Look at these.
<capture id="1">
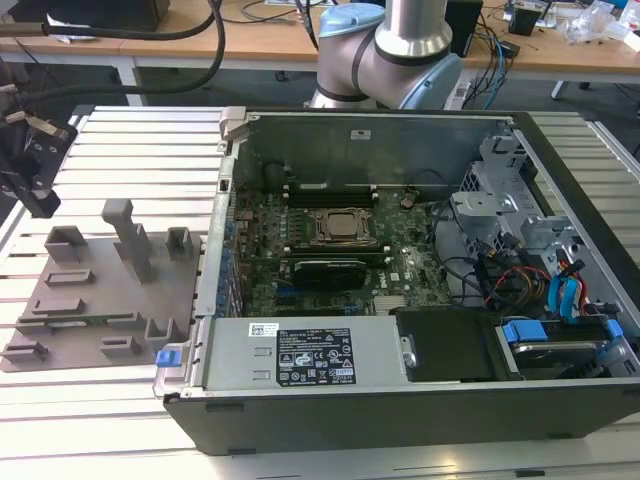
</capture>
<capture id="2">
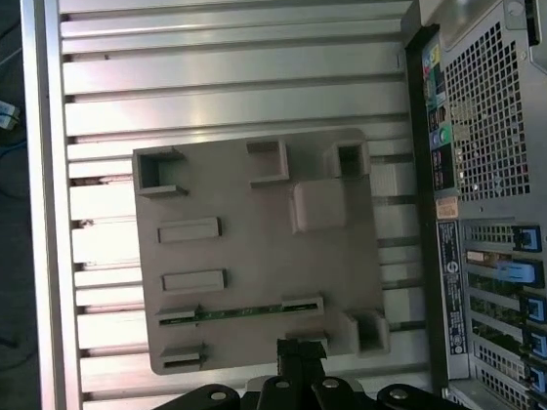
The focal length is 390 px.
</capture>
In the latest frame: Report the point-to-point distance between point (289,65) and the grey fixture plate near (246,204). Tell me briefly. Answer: They're about 5.5 inches apart.
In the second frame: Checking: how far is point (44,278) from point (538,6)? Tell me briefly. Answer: 16.8 inches
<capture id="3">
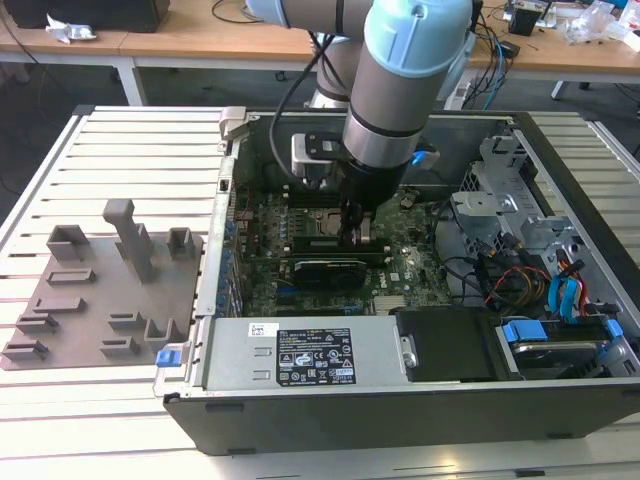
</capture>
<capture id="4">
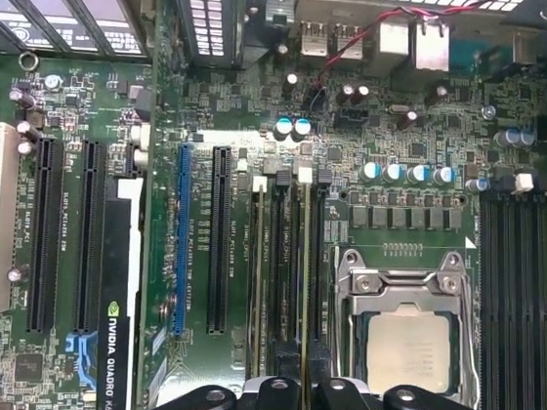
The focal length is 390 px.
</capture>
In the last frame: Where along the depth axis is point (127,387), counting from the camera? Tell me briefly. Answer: It's roughly 4.6 inches from the lens.
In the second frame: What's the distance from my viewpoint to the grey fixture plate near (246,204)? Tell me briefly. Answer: It's 13.9 inches away.
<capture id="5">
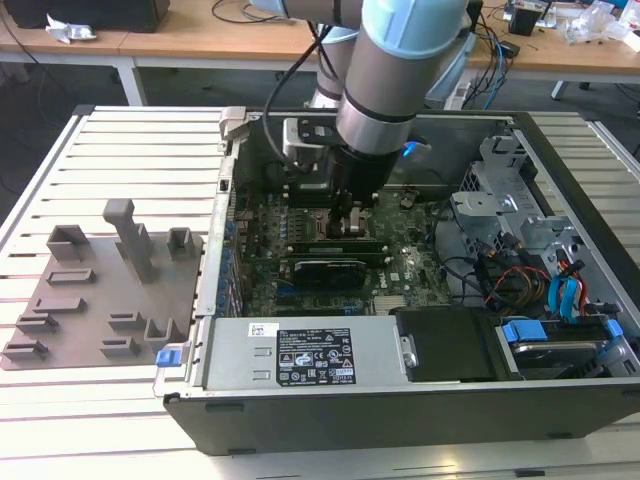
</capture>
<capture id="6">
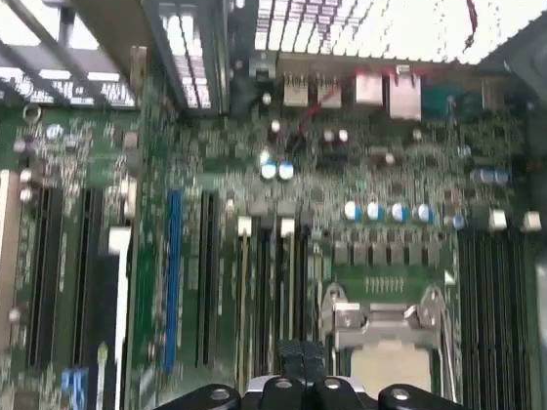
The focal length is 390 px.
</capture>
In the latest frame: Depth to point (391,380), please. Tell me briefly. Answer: It's 7.8 inches away.
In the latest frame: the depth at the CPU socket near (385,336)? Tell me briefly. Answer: Roughly 8.0 inches from the viewpoint.
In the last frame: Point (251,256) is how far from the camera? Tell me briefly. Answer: Depth: 8.0 inches.
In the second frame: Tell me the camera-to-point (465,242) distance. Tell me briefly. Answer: The camera is 13.2 inches from point (465,242).
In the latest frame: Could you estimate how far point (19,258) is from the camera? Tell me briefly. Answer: It's roughly 7.6 inches from the lens.
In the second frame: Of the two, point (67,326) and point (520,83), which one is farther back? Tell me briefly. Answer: That would be point (67,326).
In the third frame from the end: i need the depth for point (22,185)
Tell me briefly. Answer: It's roughly 7.2 inches from the lens.
